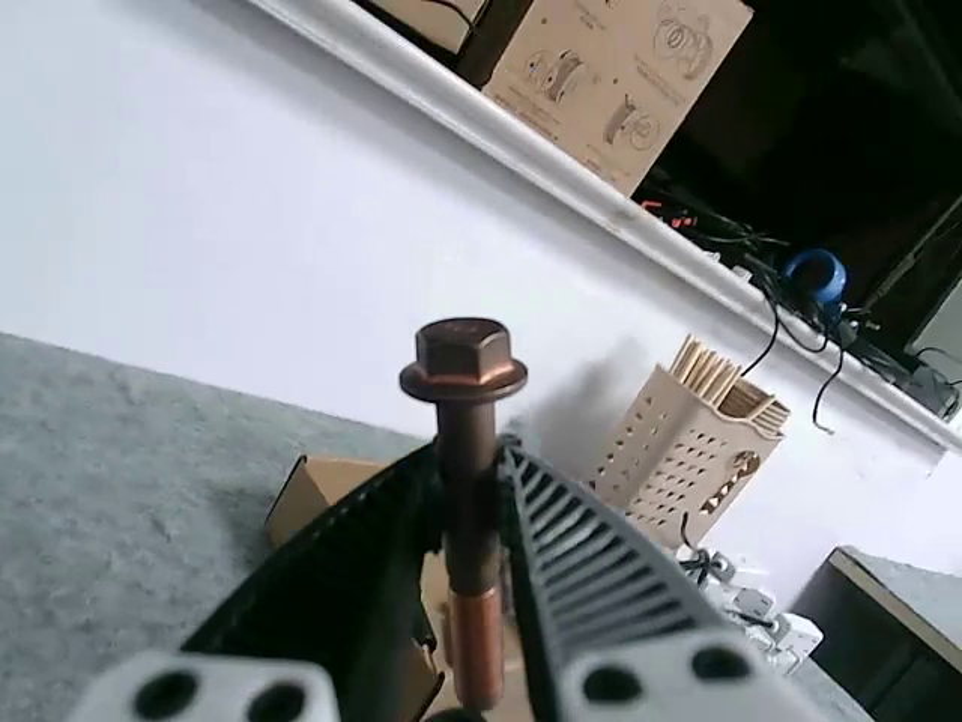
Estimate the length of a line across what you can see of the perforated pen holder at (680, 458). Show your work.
Physical size ≈ 13.9 cm
Edge pixels: (619, 423), (734, 498)
Size in the image = √((734 − 619)² + (498 − 423)²) = 137 px
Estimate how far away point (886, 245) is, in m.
1.05
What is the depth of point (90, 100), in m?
0.37
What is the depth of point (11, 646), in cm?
23.7
